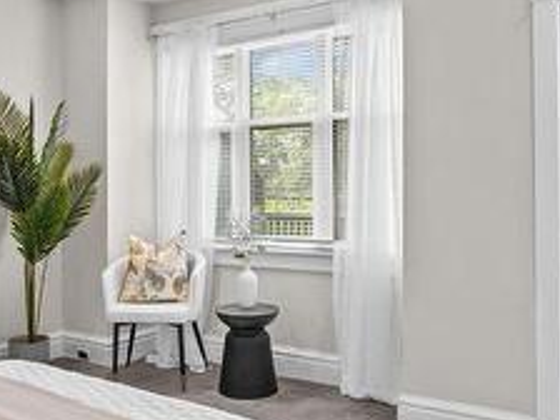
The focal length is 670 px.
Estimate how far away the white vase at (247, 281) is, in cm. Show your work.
Opposite edges: (247, 260), (247, 307)
True size ≈ 27.8 cm
Size in pixels = 307 − 260 = 47 px
Depth = focal length × true size / size in pixels = 670 × 27.8 / 47 = 396.3 cm
